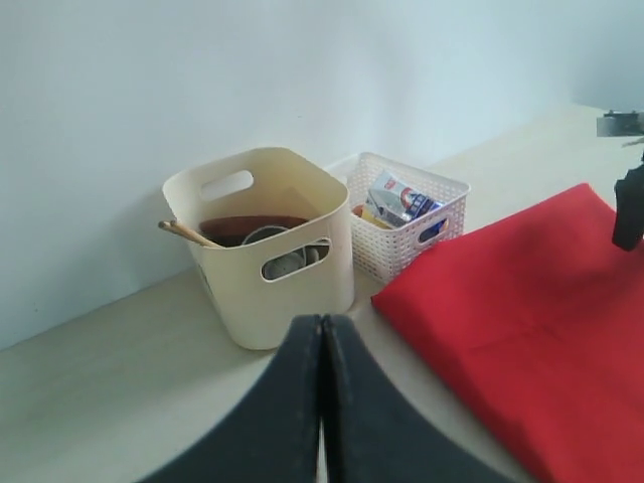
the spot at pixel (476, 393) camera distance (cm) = 42.5
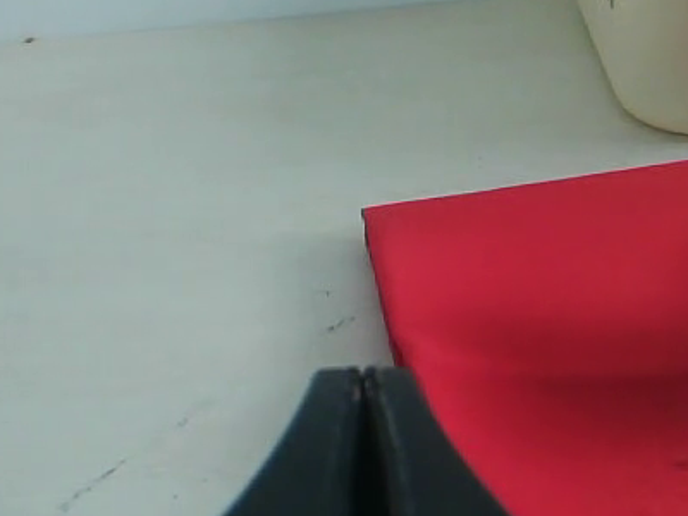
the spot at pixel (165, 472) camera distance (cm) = 33.3
